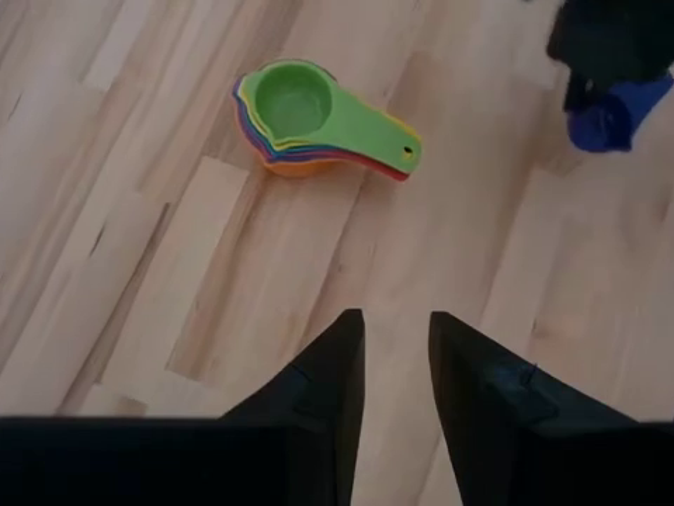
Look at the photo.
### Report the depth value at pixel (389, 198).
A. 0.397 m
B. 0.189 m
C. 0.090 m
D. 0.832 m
A. 0.397 m

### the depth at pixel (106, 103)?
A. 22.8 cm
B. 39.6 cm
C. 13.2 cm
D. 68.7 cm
B. 39.6 cm

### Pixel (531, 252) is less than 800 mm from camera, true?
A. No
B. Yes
B. Yes

